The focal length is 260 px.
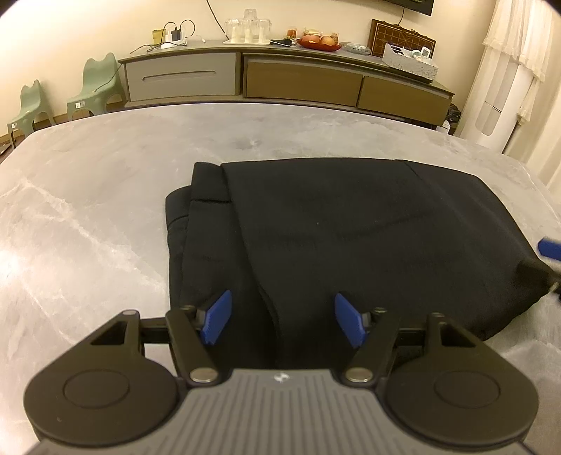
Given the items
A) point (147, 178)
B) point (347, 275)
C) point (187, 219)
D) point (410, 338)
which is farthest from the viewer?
point (147, 178)

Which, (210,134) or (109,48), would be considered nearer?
(210,134)

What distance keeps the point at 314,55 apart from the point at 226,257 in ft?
4.101

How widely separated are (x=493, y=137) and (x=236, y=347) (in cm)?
195.5

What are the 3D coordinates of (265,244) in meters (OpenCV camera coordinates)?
(-0.012, 0.004, 0.177)

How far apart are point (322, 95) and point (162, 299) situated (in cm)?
129.6

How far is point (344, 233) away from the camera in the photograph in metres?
0.189

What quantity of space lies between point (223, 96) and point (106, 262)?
1252mm

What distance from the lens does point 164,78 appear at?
1067mm

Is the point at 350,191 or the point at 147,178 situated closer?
the point at 350,191

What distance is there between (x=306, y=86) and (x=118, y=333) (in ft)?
4.388

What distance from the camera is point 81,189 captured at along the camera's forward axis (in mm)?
245

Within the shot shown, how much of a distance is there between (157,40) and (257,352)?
170.4 centimetres

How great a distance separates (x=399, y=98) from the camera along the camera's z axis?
45.61 inches

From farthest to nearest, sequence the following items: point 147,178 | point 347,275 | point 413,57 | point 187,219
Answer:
point 413,57 > point 147,178 > point 187,219 > point 347,275

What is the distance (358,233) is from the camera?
0.190 metres

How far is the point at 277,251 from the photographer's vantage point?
0.173 meters

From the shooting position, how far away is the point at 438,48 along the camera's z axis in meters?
1.169

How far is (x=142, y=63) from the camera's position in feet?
3.226

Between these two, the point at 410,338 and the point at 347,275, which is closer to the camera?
the point at 410,338

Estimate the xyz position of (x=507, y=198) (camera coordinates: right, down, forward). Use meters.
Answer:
(0.390, -0.069, 0.328)

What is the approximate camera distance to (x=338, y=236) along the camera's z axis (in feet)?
0.611

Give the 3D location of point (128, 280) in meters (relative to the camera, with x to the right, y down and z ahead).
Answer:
(-0.125, 0.034, 0.182)
